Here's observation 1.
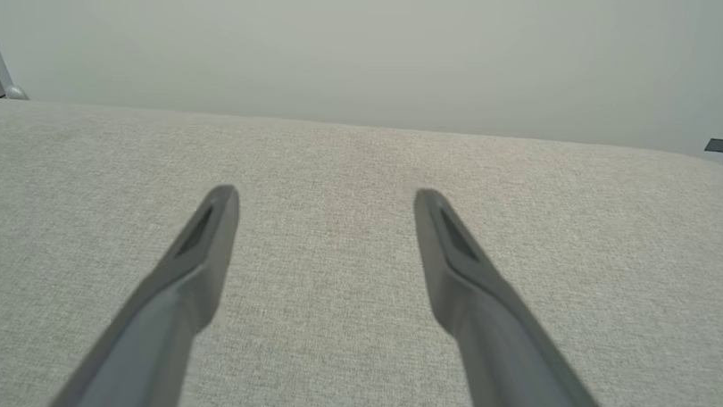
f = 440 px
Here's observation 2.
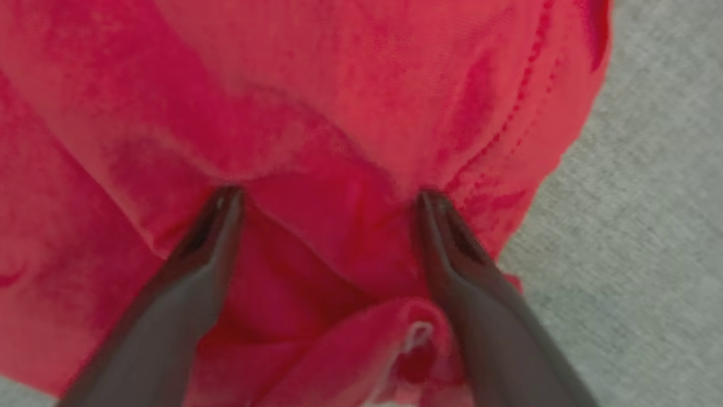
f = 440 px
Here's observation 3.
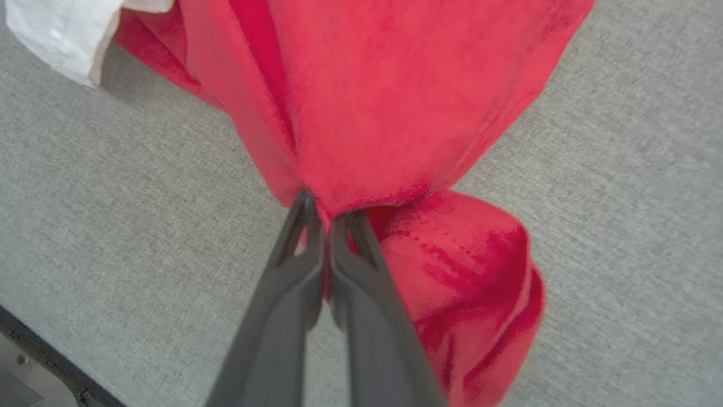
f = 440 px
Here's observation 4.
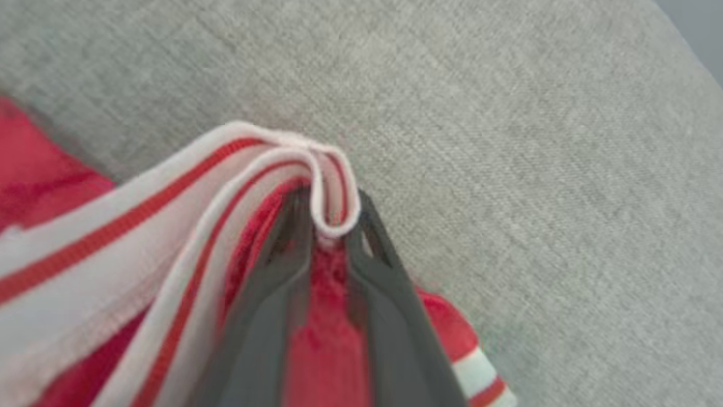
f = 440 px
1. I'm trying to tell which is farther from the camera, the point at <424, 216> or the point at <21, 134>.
The point at <424, 216>
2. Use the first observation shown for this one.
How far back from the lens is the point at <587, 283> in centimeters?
About 30.0 cm
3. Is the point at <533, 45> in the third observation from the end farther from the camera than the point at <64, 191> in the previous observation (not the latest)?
No
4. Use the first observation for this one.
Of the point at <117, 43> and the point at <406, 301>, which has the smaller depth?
The point at <406, 301>
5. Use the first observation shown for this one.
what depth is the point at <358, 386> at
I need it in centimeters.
About 22.9 cm
